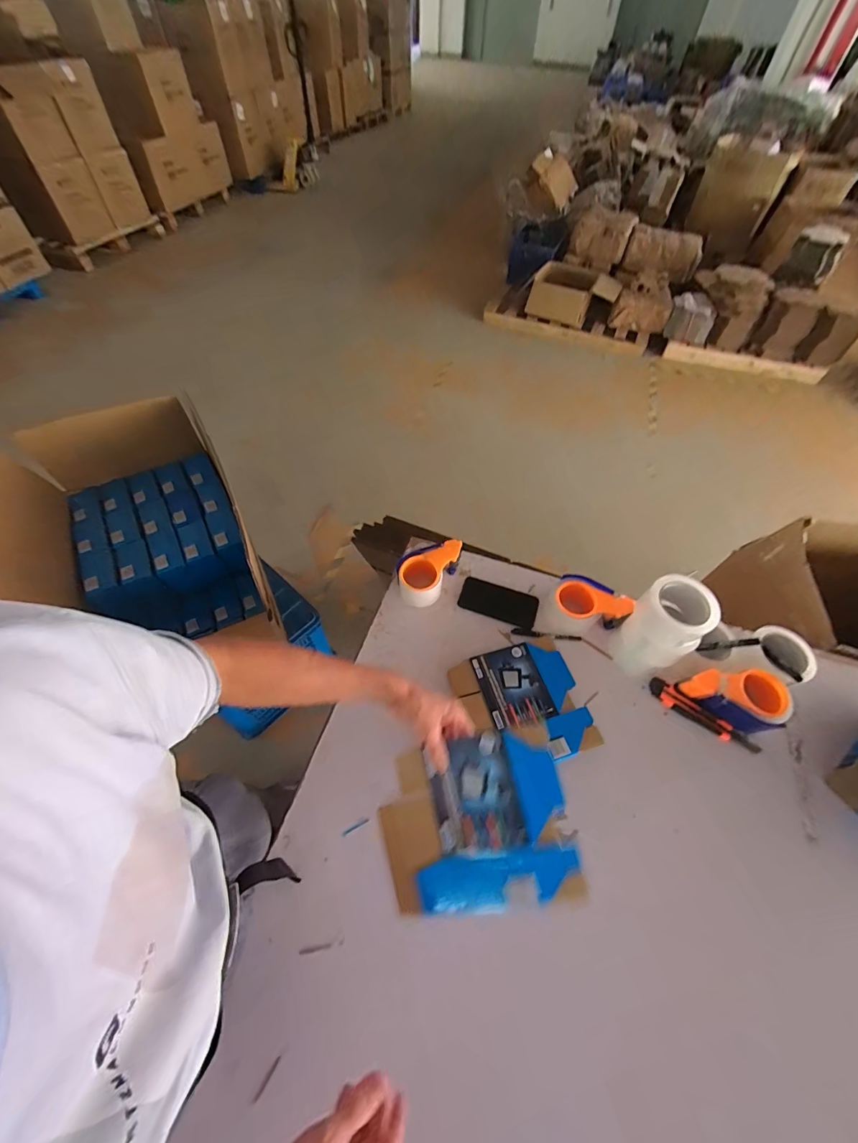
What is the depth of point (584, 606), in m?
0.766
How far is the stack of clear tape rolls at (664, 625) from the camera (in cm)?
70.5
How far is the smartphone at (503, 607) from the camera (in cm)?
83.8
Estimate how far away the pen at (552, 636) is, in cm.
79.9
